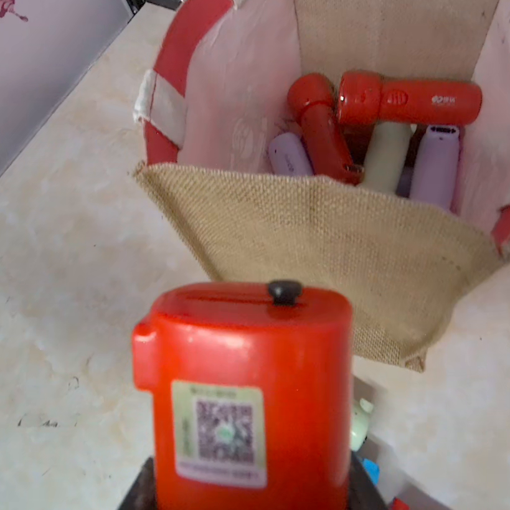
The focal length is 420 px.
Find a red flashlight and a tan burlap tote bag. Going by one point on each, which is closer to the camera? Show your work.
Red flashlight: at (245, 402), depth ≈ 6.9 cm
Tan burlap tote bag: at (316, 246), depth ≈ 24.2 cm
Depths: 6.9 < 24.2
Closer: red flashlight
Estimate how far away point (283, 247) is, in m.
0.254
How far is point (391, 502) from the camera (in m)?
0.328
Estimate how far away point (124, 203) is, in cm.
52.6
